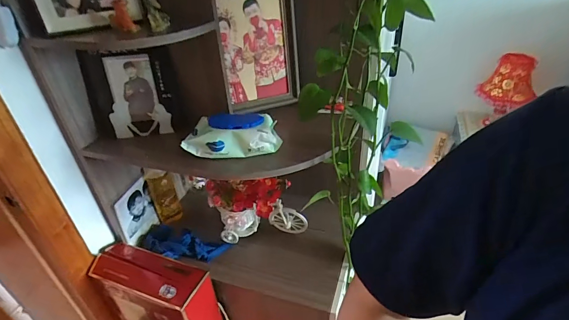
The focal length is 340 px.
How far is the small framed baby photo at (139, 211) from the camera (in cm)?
95.1
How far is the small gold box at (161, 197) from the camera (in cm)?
102.0
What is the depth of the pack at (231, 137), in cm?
69.2
